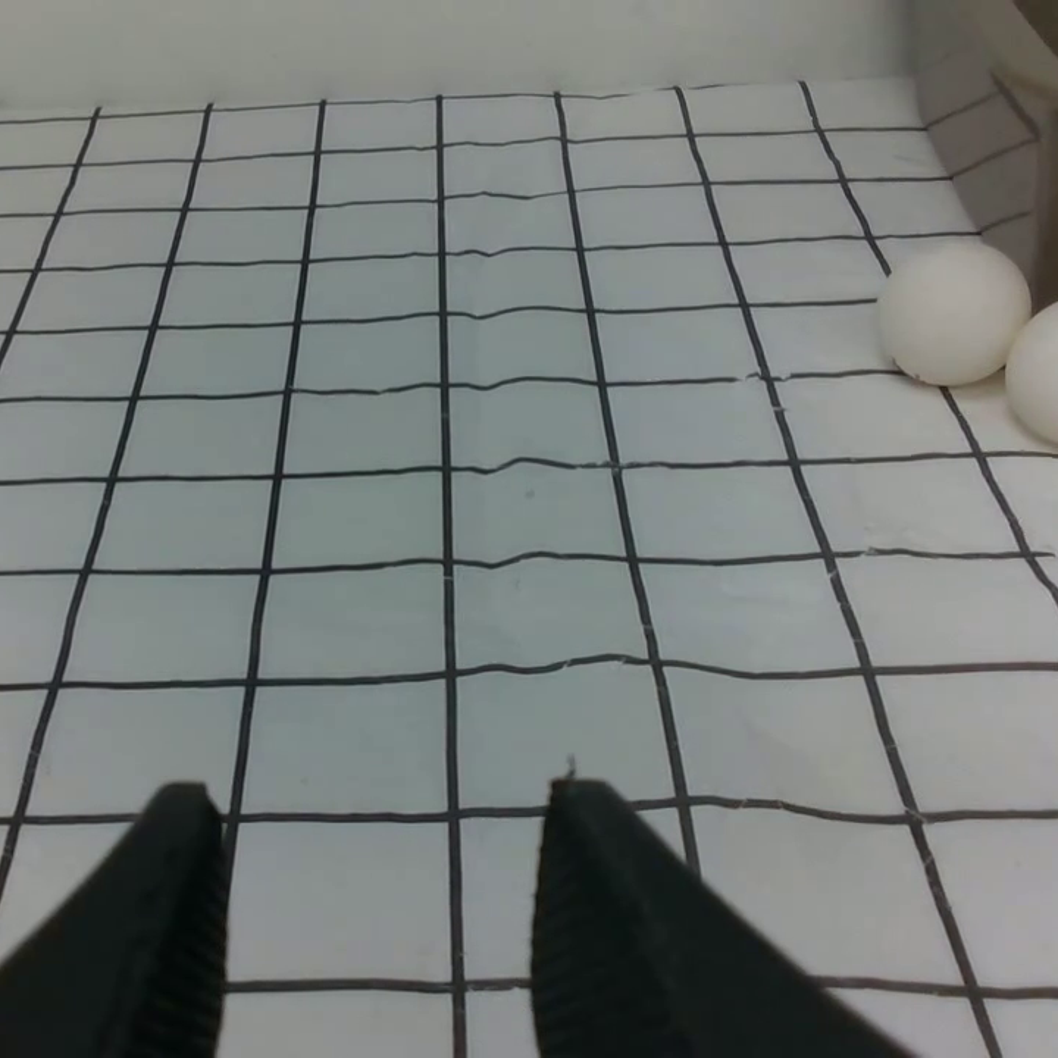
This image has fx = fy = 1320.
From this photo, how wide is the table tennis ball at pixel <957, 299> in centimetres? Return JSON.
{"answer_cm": 3.8}
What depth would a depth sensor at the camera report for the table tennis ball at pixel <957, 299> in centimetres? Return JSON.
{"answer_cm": 37.3}
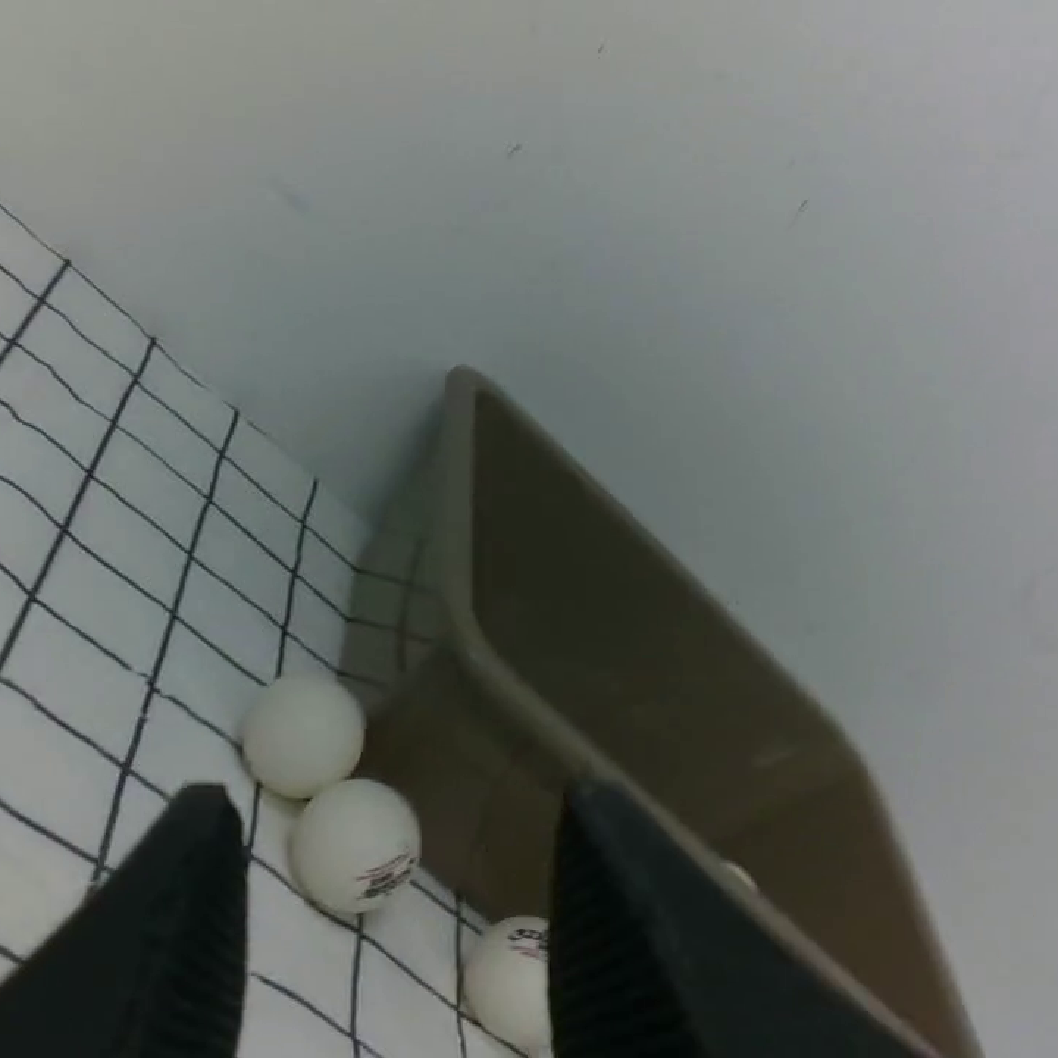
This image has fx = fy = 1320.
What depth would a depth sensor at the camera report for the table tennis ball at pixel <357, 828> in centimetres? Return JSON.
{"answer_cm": 41.0}
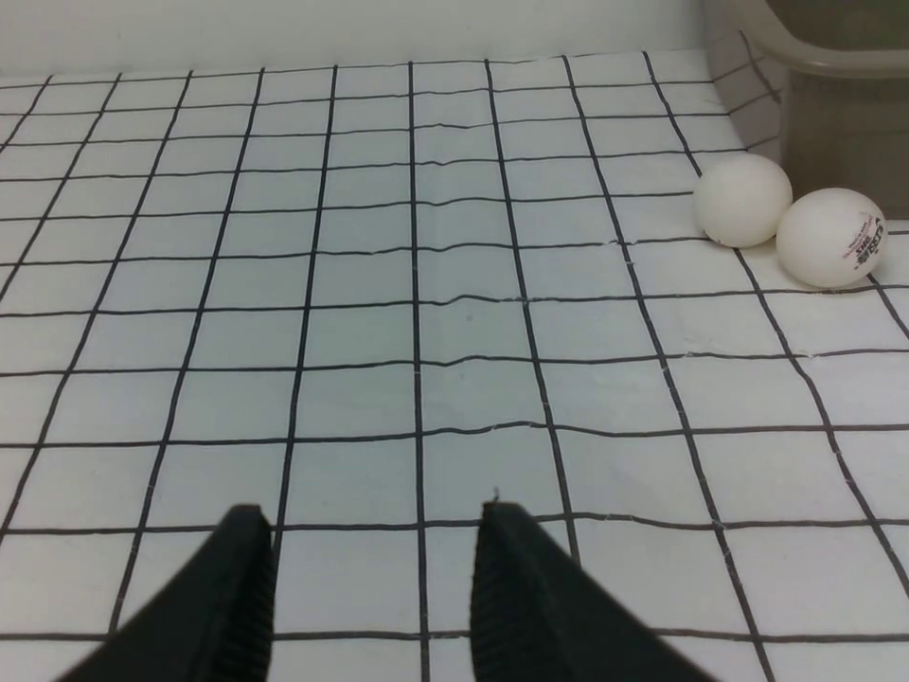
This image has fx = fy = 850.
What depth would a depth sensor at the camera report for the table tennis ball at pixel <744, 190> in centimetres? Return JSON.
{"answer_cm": 37.2}
